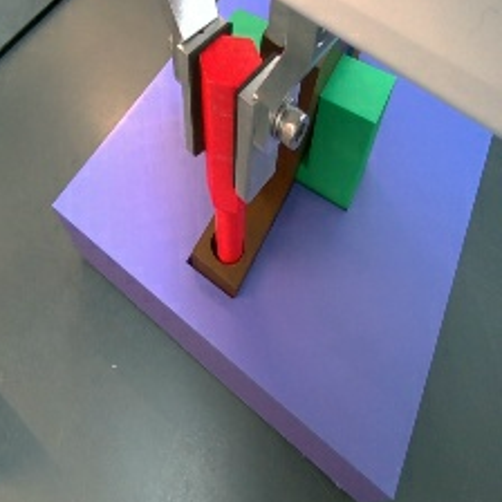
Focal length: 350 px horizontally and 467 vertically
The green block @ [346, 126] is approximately 3.0cm in width.
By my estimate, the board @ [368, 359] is 17.9cm from the camera.
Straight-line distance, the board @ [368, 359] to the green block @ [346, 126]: 9.1cm.
